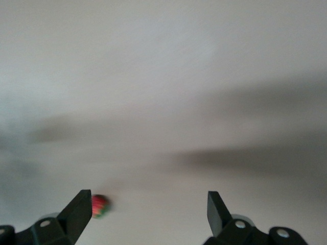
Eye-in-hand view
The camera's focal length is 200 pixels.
- planar end effector move to the strawberry seen at (99, 205): 9.4 centimetres to the left, 9.3 centimetres down
- jaw tips to the strawberry seen at (99, 205) forward along the approach axis: 15.0 centimetres
